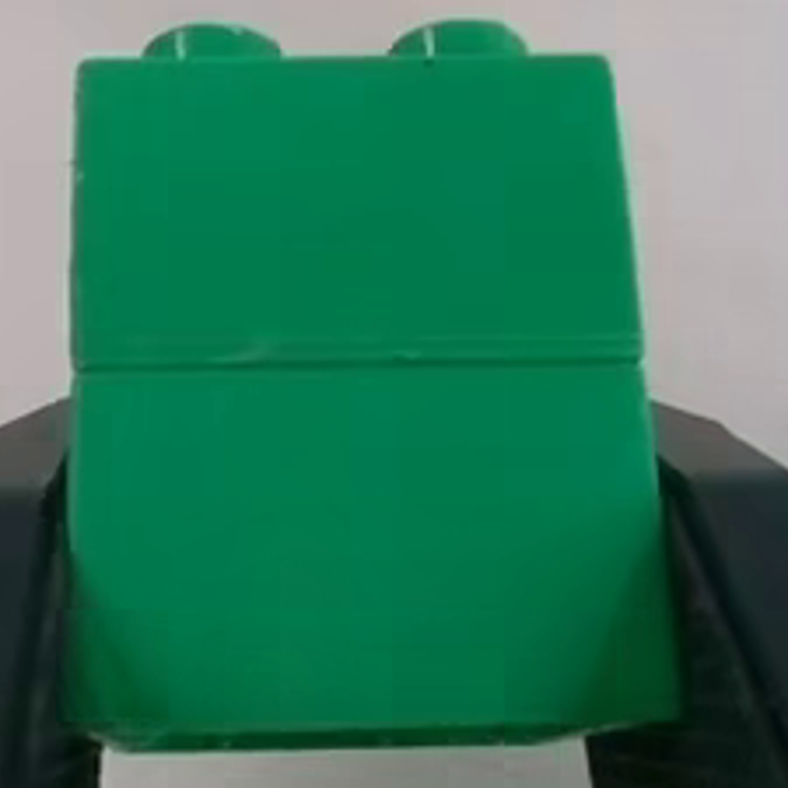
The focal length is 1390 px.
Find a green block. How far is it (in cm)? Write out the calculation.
Location: (369, 506)
Opposite edges: (361, 61), (374, 740)
Apparent span = sqrt((374 - 361)^2 + (740 - 61)^2) = 679 px
Physical span ≈ 3.9 cm
Distance from the camera = focal length * physical span / apparent span = 1390 * 3.9 / 679 = 8.0 cm
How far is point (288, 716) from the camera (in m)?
0.07
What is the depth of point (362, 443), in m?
0.08
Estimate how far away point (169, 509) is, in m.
0.07
